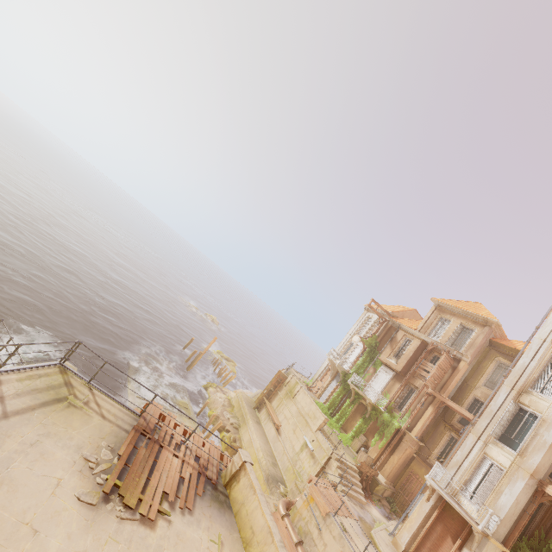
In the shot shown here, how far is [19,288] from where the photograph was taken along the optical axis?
26828 millimetres

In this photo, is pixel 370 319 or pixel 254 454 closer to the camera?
pixel 254 454

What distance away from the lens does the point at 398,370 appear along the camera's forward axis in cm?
2697

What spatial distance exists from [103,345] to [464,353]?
113 ft

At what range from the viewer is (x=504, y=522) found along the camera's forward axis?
14641 millimetres

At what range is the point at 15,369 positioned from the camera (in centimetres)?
825

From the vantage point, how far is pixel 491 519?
14.4 meters

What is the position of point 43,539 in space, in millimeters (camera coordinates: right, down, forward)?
(-4543, 5150, 5395)

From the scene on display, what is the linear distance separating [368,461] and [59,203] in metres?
88.2

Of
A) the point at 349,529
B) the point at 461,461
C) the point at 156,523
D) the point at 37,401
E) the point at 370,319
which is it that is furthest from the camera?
the point at 370,319

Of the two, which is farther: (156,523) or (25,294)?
(25,294)

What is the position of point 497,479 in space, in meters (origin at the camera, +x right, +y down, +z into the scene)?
(12.79, 11.79, 15.95)

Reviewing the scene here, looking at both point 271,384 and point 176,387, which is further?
point 271,384

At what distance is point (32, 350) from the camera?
2036 cm

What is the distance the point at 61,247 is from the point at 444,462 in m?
55.9

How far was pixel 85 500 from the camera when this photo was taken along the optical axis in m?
6.49

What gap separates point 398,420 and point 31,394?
2620 centimetres

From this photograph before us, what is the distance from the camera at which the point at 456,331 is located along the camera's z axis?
26.0 meters

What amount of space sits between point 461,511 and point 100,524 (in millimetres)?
17926

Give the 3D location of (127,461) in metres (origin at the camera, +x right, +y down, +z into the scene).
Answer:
(-4.47, 5.56, 8.29)

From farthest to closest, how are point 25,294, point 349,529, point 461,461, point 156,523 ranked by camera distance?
1. point 25,294
2. point 461,461
3. point 349,529
4. point 156,523

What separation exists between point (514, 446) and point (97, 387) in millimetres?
22454

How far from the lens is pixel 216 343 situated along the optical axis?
6056 centimetres
